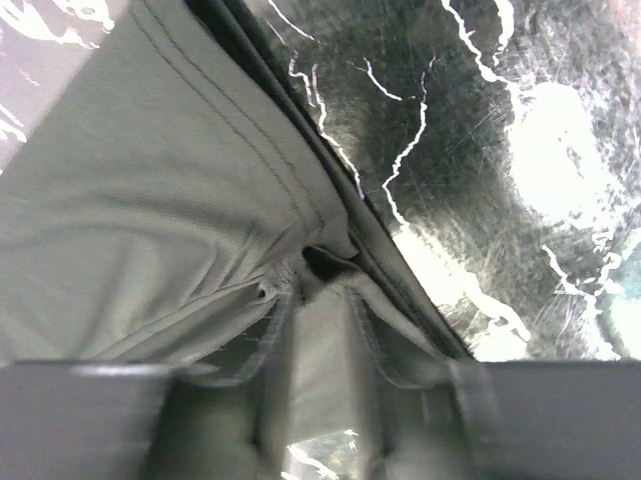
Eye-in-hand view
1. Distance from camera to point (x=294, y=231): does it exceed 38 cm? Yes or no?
no
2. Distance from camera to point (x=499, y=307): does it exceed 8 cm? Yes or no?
yes
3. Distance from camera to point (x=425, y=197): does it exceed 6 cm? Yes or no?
yes
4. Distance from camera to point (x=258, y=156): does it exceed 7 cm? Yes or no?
yes
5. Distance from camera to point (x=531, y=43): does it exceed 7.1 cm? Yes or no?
yes
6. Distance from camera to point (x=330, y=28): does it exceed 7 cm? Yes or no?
yes
